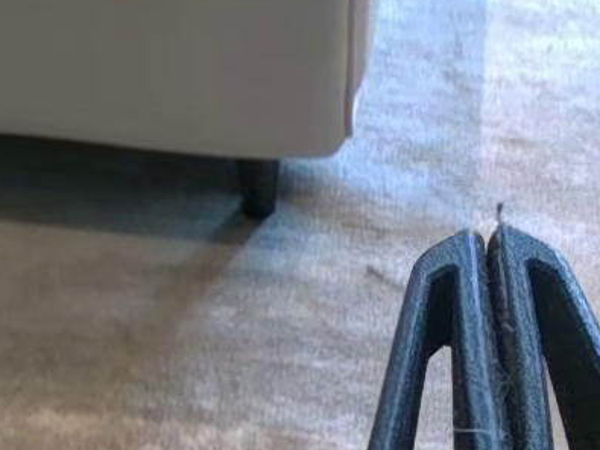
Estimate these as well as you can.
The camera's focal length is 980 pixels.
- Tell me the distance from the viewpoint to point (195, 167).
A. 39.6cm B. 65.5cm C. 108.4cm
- C
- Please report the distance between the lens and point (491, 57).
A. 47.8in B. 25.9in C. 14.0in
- A
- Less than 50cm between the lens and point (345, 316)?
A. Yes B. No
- B
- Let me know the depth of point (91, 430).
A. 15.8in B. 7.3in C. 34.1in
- C
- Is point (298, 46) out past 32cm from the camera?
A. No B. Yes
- B
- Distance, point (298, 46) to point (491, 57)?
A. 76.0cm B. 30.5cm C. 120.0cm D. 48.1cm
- D
